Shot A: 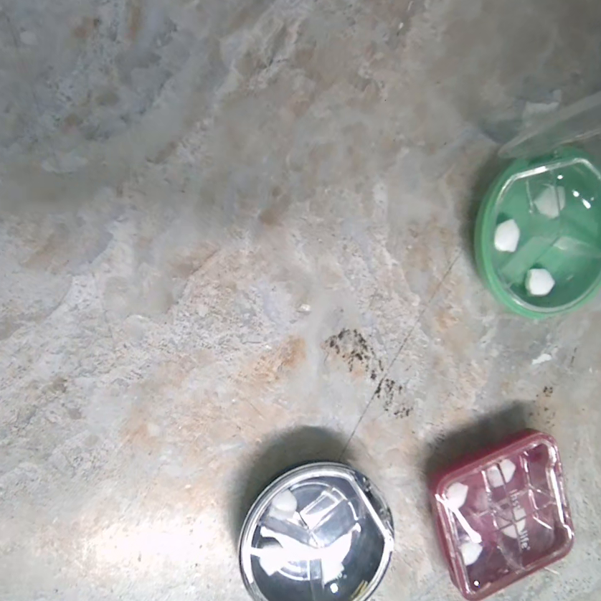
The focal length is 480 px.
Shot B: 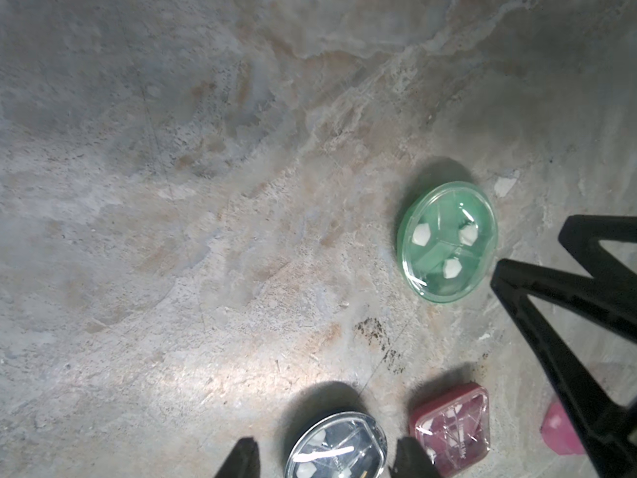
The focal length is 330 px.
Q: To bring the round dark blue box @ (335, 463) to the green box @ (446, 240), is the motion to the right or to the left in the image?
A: Right.
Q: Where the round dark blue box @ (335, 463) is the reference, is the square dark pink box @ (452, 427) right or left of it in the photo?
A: Right.
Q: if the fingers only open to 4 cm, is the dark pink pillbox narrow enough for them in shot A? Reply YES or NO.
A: NO.
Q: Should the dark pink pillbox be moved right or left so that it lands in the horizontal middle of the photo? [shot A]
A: Left.
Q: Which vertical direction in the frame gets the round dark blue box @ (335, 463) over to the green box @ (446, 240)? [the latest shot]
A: Up.
